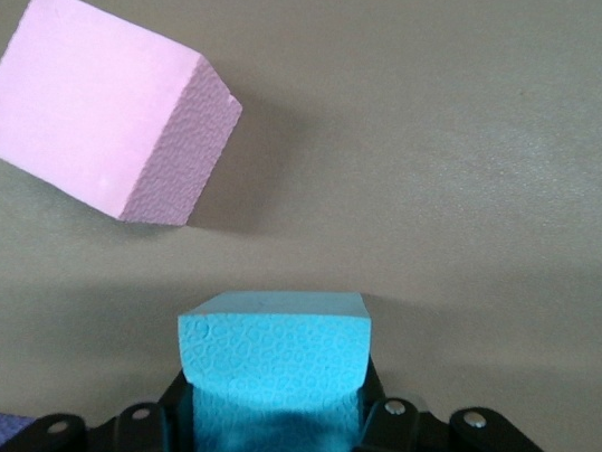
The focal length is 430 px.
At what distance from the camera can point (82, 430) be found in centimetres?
11.5

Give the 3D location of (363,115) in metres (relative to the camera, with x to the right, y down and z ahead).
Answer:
(0.027, -0.048, 0.188)

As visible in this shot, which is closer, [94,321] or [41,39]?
[41,39]

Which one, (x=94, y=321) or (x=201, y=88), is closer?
(x=201, y=88)

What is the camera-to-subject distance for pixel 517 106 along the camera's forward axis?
181 mm

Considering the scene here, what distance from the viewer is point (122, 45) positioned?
138 millimetres

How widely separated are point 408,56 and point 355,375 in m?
0.136

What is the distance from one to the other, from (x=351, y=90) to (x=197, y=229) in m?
0.092

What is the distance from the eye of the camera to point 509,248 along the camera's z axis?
0.590ft

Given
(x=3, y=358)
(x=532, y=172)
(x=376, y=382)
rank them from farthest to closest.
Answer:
(x=3, y=358) > (x=532, y=172) > (x=376, y=382)

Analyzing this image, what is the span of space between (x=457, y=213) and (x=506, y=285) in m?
0.036

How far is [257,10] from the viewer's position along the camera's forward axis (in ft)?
0.641

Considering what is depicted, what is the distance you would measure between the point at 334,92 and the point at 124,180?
0.324ft

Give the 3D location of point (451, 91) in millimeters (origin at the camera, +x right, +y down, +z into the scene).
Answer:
(66, -59, 184)

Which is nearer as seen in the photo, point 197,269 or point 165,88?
point 165,88

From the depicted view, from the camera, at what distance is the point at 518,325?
17.9 centimetres

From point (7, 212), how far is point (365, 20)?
189 mm

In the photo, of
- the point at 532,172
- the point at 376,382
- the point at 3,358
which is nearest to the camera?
the point at 376,382

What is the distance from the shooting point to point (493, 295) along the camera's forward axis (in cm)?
18.0

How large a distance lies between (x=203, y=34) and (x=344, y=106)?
75mm

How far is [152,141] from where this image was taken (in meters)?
0.136

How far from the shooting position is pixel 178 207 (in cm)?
17.6

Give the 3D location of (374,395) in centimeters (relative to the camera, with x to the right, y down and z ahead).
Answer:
(2.1, 4.9, 12.5)
